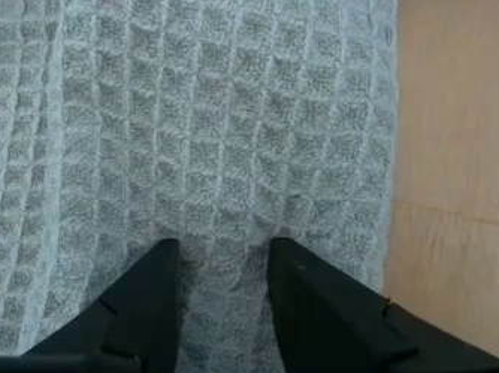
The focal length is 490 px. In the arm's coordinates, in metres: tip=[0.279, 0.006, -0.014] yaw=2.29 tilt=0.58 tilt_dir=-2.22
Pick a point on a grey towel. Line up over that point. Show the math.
Grey towel: at (144, 108)
Going straight down, the gripper lands at: (223, 271)
Error right in the picture ≈ -0.016 m
Error up in the picture ≈ 0.034 m
Picture right, in the arm's axes = (cos(yaw), sin(yaw)) = (cos(2.29), sin(2.29)) = (-0.659, 0.752)
Picture up, in the arm's axes = (-sin(yaw), cos(yaw)) = (-0.752, -0.659)
Move = error right * picture right + error up * picture up = -0.016 * (-0.659, 0.752) + 0.034 * (-0.752, -0.659) = (-0.015, -0.034) m
Goal = tip + move = (0.279, 0.006) + (-0.015, -0.034) = (0.264, -0.028) m
Distance to move = sqrt((-0.015)^2 + (-0.034)^2) = 0.037 m
Lined up before the move (within 0.02 m)? 0.037 >= 0.02, so no
